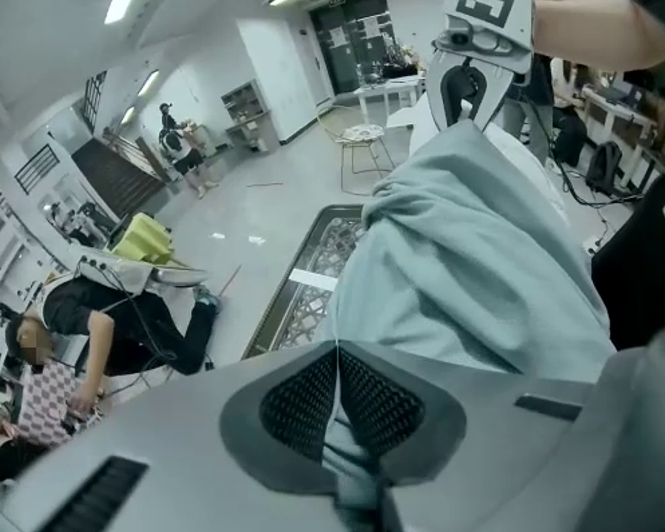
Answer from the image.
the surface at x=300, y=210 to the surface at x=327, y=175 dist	62.2cm
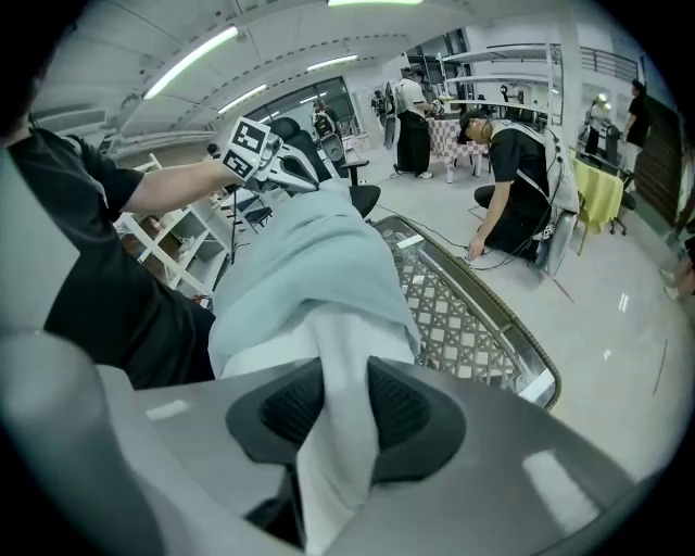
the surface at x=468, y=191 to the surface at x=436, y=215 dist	69.0cm
